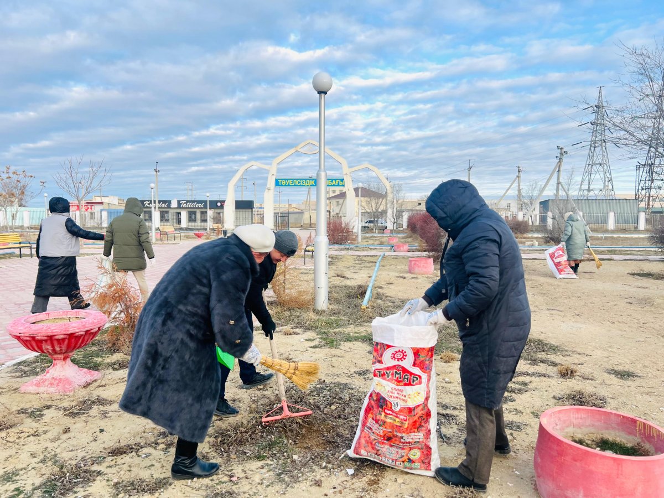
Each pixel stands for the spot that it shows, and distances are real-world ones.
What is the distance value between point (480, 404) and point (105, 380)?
3488 mm

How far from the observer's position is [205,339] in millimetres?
2490

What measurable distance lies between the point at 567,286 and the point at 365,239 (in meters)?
20.6

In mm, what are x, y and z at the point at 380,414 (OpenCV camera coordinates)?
(296, 998, 2713)

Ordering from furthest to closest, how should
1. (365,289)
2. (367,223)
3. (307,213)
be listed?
(307,213)
(367,223)
(365,289)

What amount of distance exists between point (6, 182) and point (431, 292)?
30514mm

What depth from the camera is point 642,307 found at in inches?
302

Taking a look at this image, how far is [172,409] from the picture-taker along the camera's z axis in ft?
7.90

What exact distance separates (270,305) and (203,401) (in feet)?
16.1

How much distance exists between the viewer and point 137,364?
240 cm

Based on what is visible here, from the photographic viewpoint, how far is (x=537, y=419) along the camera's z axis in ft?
11.4

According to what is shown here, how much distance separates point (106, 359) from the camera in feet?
15.9

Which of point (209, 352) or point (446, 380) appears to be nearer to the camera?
point (209, 352)

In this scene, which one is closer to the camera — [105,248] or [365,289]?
[105,248]

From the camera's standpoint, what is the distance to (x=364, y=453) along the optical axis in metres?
2.79

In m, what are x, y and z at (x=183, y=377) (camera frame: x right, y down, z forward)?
(-0.80, 0.70, 2.43)

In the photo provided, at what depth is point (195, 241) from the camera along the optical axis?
2823cm

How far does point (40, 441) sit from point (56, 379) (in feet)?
3.14

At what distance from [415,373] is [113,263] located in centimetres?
496

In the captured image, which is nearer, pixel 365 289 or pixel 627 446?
pixel 627 446

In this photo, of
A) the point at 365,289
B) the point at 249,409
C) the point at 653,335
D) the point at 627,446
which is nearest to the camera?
the point at 627,446

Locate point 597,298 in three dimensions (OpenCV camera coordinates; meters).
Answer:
(5.03, 0.94, 8.50)

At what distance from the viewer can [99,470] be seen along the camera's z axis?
9.15ft
